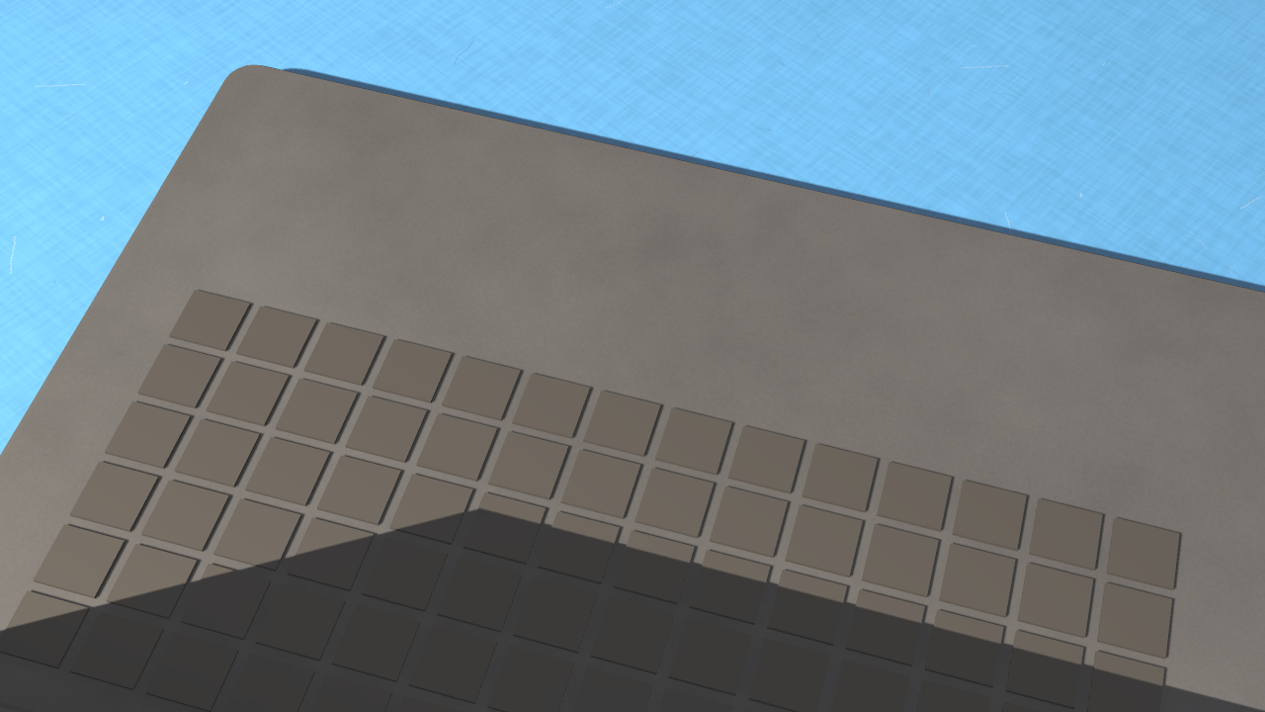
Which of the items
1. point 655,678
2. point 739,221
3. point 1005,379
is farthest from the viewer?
point 739,221

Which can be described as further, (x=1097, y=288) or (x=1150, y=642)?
(x=1097, y=288)

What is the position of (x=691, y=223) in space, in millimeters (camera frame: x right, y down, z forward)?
(16, -37, 483)

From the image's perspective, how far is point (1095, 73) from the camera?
21.21 inches

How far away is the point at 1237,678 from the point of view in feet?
1.327

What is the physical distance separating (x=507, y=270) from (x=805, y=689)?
5.69 inches

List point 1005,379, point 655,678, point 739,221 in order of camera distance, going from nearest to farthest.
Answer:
point 655,678 → point 1005,379 → point 739,221

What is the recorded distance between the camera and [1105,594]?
416mm

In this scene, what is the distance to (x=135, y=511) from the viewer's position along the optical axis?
0.423m

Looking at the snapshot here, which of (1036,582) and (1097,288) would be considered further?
(1097,288)

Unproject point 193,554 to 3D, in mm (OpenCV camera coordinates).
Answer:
(-106, 48, 417)

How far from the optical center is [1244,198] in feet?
1.671

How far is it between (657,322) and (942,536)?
9.5 cm

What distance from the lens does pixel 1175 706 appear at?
1.312 feet

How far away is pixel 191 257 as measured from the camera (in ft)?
1.547

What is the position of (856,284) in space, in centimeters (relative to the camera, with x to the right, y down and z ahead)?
(6.1, -2.0, 47.1)

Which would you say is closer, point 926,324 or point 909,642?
point 909,642

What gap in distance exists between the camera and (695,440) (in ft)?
1.440

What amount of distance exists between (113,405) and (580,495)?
12.3cm

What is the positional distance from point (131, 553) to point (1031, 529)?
0.220 metres

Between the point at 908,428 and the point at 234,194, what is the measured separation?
198mm

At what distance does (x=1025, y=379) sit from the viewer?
454 millimetres
